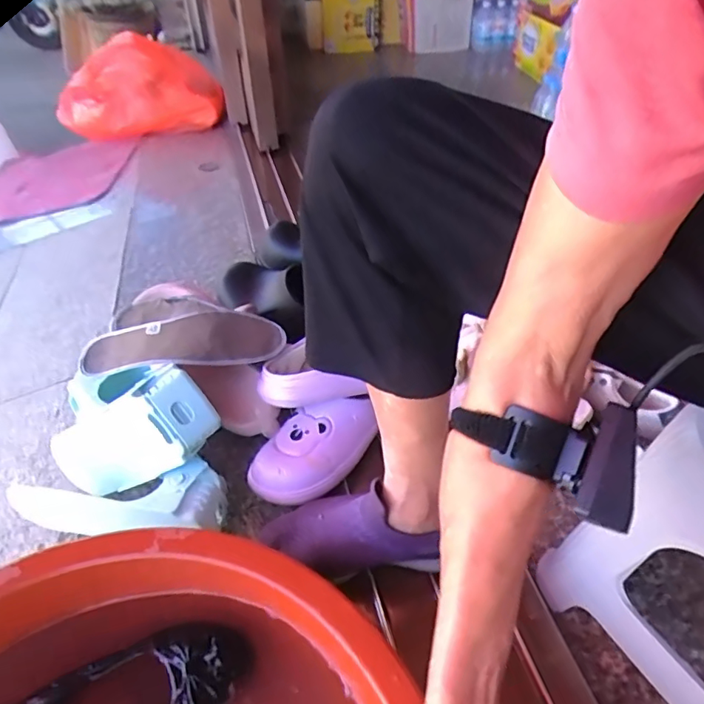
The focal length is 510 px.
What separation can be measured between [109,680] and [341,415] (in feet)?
1.16

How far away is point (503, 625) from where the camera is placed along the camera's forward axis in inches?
11.76

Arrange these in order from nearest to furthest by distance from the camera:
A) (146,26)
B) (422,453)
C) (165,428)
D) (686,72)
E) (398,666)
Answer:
(686,72), (398,666), (422,453), (165,428), (146,26)

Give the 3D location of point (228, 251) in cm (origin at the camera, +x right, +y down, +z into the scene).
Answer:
(-27.9, -22.7, 114.7)

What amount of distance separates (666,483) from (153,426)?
483mm

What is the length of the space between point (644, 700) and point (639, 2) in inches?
23.57

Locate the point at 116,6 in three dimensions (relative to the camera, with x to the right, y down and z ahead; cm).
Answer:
(-80.4, -118.0, 174.0)

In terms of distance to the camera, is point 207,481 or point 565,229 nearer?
point 565,229

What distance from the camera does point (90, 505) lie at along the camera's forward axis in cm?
56.5

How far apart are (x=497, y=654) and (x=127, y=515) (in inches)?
16.47

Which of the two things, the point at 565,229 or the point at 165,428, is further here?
the point at 165,428

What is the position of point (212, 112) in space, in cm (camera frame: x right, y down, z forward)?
(-43.5, -74.9, 159.1)

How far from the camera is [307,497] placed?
2.028 ft

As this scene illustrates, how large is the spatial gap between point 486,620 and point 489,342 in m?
0.16

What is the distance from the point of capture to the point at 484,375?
306 millimetres

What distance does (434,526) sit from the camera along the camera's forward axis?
51.6 cm

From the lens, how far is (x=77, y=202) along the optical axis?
4.432ft

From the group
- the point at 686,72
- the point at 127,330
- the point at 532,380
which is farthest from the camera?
the point at 127,330

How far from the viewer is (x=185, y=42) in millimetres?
2254

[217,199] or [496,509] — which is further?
[217,199]

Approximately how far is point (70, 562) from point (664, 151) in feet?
1.77

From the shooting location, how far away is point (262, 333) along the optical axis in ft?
2.16

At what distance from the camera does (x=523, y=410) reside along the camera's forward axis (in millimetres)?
297
